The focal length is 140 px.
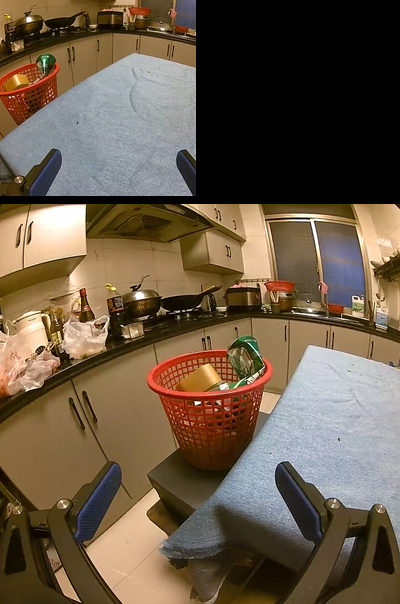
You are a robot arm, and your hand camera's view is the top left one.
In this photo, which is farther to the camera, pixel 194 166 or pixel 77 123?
pixel 77 123

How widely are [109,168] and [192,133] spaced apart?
0.170 metres

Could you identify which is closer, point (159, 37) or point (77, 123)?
point (77, 123)

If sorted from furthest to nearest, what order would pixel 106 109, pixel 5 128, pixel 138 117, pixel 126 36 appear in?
pixel 126 36
pixel 5 128
pixel 106 109
pixel 138 117

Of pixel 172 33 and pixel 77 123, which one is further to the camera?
pixel 172 33

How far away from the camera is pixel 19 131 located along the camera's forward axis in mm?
236

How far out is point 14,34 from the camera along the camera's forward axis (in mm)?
782

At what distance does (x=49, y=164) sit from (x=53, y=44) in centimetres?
101.5

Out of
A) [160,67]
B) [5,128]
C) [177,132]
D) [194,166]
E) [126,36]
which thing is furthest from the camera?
[126,36]

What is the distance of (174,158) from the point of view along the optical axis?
17.0 cm

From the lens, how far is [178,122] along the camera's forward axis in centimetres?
23.8

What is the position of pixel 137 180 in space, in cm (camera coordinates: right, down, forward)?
(4.8, 10.5, 14.8)

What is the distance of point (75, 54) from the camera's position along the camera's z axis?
3.887ft

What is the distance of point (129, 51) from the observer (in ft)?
5.266

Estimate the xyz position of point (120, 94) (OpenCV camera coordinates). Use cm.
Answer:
(5.6, -0.9, 33.6)

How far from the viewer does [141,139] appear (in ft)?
0.690

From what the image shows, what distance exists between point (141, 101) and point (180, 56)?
1332 mm

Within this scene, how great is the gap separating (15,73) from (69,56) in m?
0.767

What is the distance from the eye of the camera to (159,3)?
155.7 cm

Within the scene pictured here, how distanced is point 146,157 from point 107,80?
269 millimetres

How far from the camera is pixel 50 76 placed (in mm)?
315

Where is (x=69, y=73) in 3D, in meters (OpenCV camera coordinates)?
(-0.257, -0.211, 1.194)

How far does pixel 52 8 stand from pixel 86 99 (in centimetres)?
155.6
